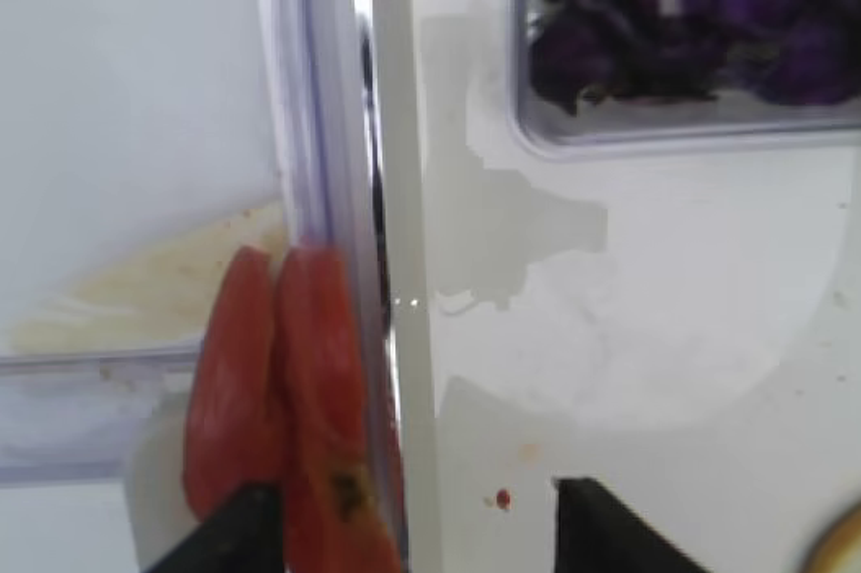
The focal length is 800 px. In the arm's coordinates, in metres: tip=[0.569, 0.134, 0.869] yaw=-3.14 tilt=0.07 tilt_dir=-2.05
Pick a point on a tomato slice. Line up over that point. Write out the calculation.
Tomato slice: pixel (237, 425)
Where the gripper would land: (405, 363)
Offset right in the image ≈ -0.034 m
Offset up in the image ≈ 0.005 m, after correcting for the viewing angle (in raw pixels, the point is below the landing spot)
Image right, in the arm's axes = (cos(yaw), sin(yaw)) = (cos(-3.14), sin(-3.14)) = (-1.000, -0.002)
Image up, in the arm's axes = (-sin(yaw), cos(yaw)) = (0.002, -1.000)
Move = offset right × image right + offset up × image up = -0.034 × (-1.000, -0.002) + 0.005 × (0.002, -1.000) = (0.034, -0.005) m
Goal = tip + move = (0.569, 0.134) + (0.034, -0.005) = (0.603, 0.129) m
Distance to move = √(0.034² + (-0.005)²) = 0.034 m
Lined up to begin with (within 0.02 m)? 0.034 ≥ 0.02, so no
